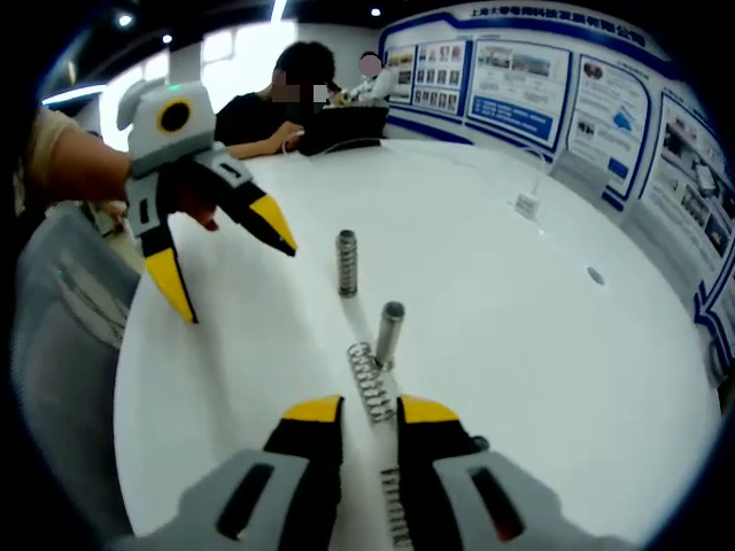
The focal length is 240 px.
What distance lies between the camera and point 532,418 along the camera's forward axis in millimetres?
124

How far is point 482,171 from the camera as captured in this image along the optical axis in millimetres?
518

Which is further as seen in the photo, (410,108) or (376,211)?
(410,108)

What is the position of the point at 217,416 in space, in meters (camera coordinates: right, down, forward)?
(-0.100, 0.086, 0.116)

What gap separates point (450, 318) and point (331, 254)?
0.129m

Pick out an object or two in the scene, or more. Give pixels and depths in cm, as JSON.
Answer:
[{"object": "spring", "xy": [368, 380], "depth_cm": 14.6}, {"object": "desk", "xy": [540, 346], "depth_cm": 16.8}, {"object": "bare upright pin", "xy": [389, 327], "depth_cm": 11.9}]

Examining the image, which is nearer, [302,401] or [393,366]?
[302,401]

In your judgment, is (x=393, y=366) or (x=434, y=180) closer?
(x=393, y=366)

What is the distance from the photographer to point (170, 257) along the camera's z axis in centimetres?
10.3

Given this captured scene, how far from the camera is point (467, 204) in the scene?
0.350 m

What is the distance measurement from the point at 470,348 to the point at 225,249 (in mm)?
265

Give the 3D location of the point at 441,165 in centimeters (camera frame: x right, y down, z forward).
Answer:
(16.5, -27.6, 50.3)

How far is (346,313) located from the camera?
0.186 meters

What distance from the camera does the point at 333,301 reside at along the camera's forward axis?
0.195m

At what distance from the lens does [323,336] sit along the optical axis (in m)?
0.170

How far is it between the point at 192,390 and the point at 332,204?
27.7 centimetres

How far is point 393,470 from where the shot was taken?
10.4 centimetres

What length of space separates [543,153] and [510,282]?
86.23 inches
